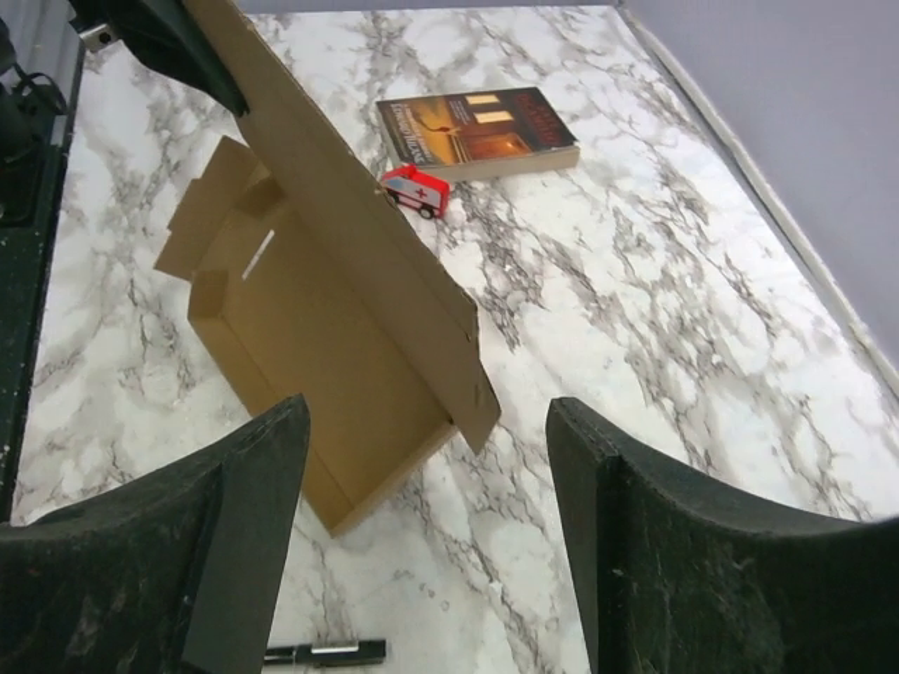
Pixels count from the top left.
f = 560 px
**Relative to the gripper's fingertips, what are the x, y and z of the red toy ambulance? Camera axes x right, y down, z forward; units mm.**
(-30, -162, 377)

